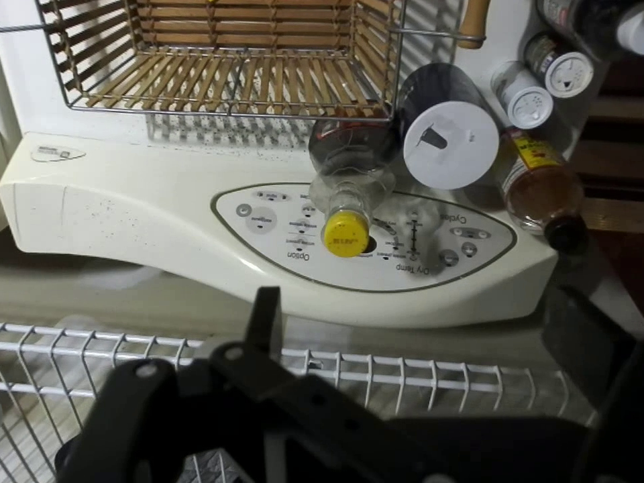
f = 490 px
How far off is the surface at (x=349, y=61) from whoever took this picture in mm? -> roughly 522 mm
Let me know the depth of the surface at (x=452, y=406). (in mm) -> roughly 390 mm
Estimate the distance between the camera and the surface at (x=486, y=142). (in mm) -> roughly 438 mm
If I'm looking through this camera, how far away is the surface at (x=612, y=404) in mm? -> roughly 91 mm
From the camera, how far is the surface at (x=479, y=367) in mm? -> roughly 391 mm
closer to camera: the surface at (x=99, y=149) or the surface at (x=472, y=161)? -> the surface at (x=472, y=161)
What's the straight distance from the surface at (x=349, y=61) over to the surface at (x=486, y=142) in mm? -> roughly 177 mm
